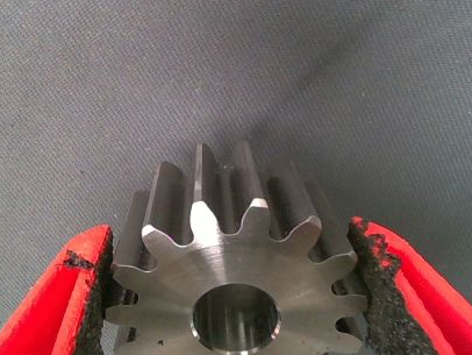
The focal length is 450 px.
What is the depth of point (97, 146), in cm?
12.6
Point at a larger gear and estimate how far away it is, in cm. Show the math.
Location: (229, 312)
Endpoints: (114, 272), (348, 272)
Apparent size = 348 - 114 = 234 px
True size ~ 4.1 cm
Depth = focal length * true size / apparent size = 450 * 4.1 / 234 = 7.9 cm
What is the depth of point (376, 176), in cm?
12.7
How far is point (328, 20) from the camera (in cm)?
11.3
